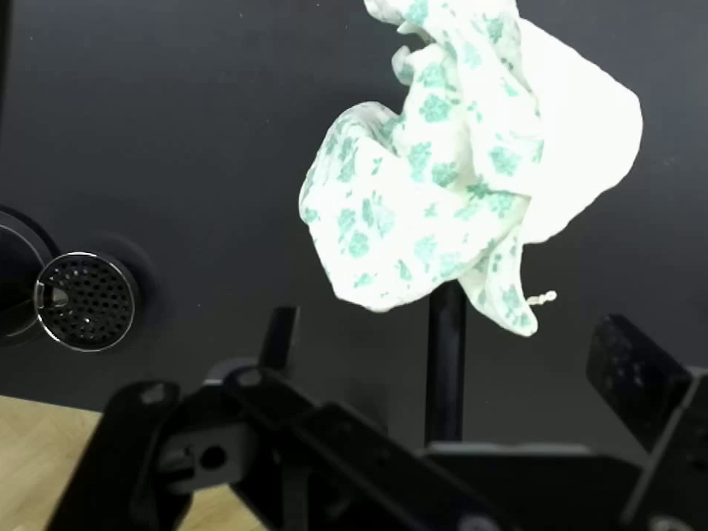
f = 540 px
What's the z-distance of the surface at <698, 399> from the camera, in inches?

4.4in.

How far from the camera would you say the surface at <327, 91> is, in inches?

18.2in.

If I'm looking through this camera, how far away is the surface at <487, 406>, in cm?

52.8cm.

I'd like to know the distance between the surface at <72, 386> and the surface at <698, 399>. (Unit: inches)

21.4in.

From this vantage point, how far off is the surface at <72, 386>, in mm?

522mm.

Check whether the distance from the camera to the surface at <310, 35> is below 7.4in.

No.

